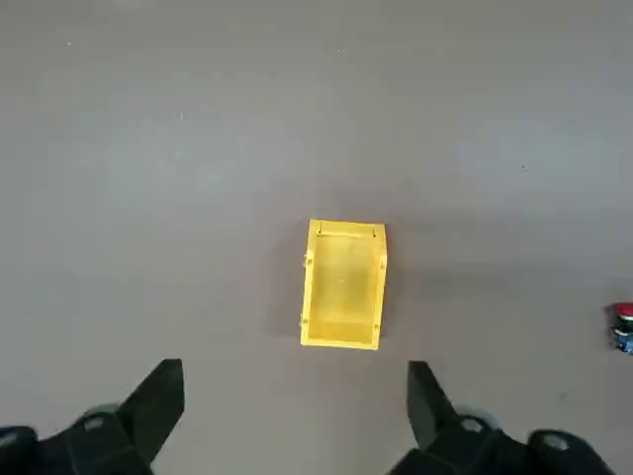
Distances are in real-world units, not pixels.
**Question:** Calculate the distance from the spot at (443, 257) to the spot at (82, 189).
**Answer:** Roughly 58.3 centimeters in a straight line.

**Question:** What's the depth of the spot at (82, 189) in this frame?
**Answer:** Maybe 60.0 centimeters.

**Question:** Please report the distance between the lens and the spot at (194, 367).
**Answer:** I'd estimate 64.3 centimeters.

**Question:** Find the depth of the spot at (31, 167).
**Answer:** It's 59.5 centimeters away.

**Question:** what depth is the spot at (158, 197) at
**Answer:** 60.2 centimeters, roughly.

